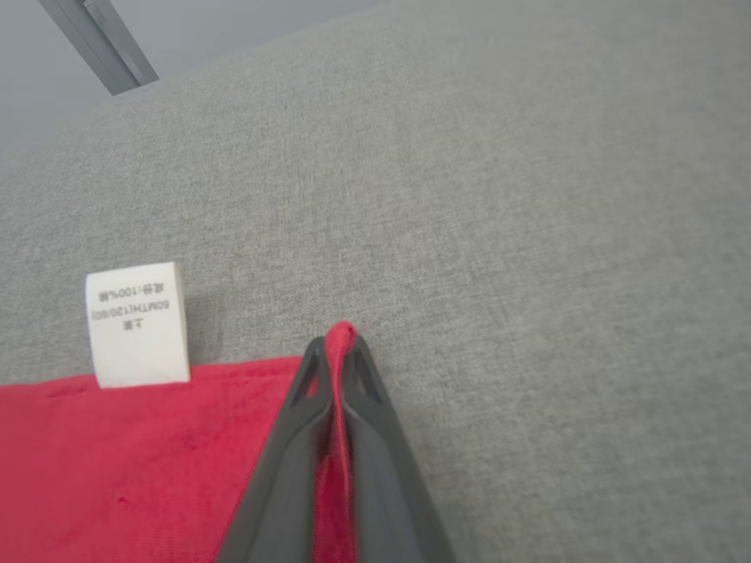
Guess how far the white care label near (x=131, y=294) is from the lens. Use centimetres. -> ~10.3 centimetres.
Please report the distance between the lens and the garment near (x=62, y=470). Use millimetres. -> ~97 millimetres.
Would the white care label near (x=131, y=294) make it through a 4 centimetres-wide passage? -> Yes.
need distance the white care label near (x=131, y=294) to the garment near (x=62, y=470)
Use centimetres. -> ~4.8 centimetres.
